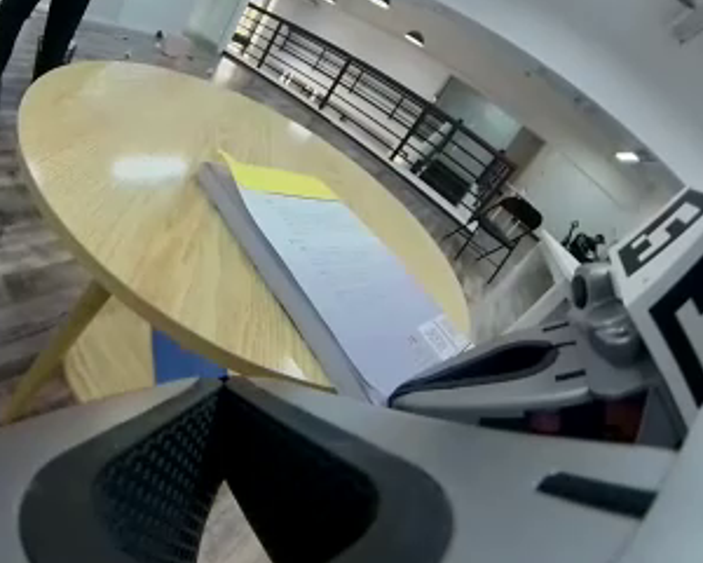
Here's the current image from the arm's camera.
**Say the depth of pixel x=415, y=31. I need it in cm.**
425.8

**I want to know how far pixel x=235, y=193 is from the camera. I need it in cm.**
26.5

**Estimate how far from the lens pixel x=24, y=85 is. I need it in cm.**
111.5

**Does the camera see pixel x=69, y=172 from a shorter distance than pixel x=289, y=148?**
yes

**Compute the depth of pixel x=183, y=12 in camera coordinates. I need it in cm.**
329.7

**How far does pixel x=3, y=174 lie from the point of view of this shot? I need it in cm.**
77.7

